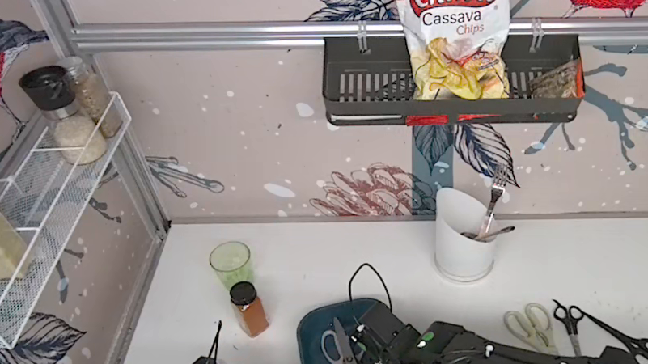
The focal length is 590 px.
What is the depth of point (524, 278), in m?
1.147
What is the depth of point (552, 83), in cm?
90.4
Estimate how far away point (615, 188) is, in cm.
124.2
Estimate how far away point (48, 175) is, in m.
0.861
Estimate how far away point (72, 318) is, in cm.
98.5
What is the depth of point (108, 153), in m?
0.889
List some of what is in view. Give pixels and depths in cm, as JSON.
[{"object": "white utensil holder cup", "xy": [464, 251], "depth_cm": 106.0}, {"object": "green glass cup", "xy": [231, 260], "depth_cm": 111.5}, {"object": "utensils in cup", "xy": [498, 174], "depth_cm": 121.8}, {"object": "red cassava chips bag", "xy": [454, 13], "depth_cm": 83.5}, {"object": "clear spice jar back", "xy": [90, 95], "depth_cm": 86.0}, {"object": "black lid spice jar", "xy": [53, 89], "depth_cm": 78.8}]
